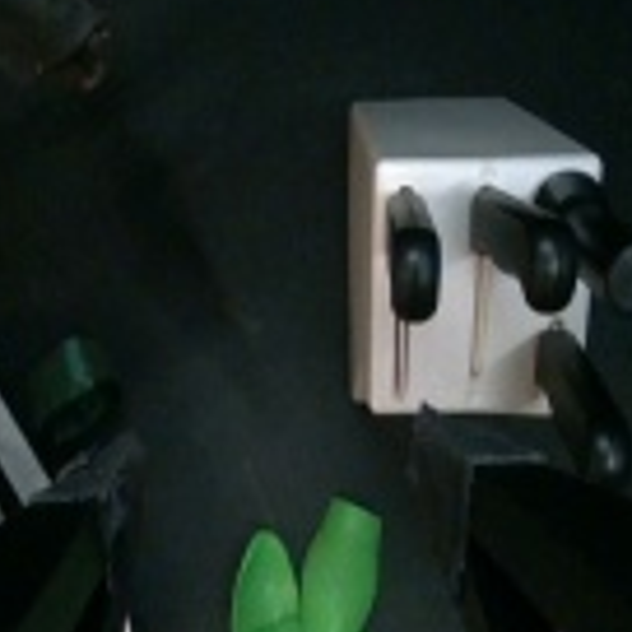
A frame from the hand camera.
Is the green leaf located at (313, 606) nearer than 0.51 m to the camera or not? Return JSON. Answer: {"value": true}
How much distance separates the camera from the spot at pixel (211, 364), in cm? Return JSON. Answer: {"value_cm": 36.3}
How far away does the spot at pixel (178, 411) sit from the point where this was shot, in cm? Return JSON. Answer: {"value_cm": 35.7}
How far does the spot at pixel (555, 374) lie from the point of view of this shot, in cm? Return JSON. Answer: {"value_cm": 23.0}
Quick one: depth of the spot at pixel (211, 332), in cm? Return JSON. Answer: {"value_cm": 36.7}
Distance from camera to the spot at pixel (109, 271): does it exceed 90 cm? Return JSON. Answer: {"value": false}
